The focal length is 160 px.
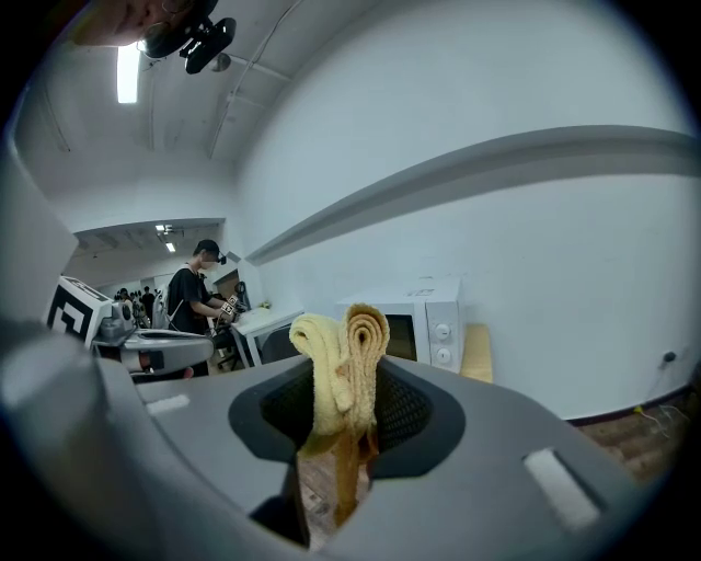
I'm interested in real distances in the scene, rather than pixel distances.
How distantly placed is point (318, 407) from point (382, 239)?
93.6 cm

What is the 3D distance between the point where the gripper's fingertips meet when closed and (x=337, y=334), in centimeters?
3.5

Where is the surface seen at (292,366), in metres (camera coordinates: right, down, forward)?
(-0.033, 0.053, 0.086)

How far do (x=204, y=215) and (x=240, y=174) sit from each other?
2.641 ft

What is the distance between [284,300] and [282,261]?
1.534 ft

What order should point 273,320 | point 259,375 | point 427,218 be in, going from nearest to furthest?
point 259,375 → point 427,218 → point 273,320

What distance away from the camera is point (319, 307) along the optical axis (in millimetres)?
1430

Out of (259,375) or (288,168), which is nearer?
(259,375)

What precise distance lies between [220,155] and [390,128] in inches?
111.54

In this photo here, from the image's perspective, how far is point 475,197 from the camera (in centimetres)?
60.0

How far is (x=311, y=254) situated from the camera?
54.93 inches

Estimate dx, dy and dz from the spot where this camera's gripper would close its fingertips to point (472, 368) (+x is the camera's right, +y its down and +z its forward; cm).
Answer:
(41.1, 25.4, 32.2)

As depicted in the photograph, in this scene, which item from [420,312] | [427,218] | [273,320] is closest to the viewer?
[420,312]

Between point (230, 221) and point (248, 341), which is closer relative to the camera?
point (248, 341)

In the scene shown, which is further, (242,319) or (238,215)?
(238,215)

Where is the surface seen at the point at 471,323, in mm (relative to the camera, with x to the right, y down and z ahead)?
(595, 236, 687)

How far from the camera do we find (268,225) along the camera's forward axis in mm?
1502

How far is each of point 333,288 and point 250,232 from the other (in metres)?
1.416

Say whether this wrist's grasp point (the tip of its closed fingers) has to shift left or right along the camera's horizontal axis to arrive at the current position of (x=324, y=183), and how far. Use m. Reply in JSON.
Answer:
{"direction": "left", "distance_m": 0.150}

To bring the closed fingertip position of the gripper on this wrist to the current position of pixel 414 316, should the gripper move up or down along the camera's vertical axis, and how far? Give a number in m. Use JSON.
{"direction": "down", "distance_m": 0.065}

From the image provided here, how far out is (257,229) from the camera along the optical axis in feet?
5.525

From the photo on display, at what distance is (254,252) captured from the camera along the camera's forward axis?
1902 mm

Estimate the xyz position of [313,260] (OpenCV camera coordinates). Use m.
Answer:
(-0.308, -0.132, 1.388)

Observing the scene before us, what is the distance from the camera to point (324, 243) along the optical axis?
1.270m

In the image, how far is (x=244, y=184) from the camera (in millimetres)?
1881

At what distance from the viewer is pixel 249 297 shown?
86.81 inches

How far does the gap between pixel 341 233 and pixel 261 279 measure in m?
1.707
